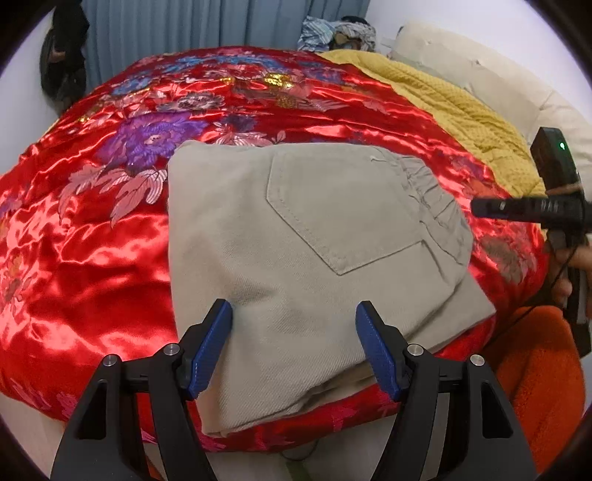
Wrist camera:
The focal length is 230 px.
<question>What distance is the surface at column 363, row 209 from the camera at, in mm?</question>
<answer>Around 175 millimeters.</answer>
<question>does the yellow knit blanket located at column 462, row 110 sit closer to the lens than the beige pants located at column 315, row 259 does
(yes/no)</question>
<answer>no</answer>
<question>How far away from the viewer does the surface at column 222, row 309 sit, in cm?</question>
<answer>Approximately 10.0 centimeters.</answer>
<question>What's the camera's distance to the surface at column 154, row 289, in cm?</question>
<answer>Its depth is about 14.3 centimeters.</answer>
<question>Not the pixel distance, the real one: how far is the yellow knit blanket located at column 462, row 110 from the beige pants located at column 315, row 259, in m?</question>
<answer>That's roughly 0.986 meters.</answer>
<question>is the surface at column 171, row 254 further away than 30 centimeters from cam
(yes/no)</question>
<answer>no</answer>
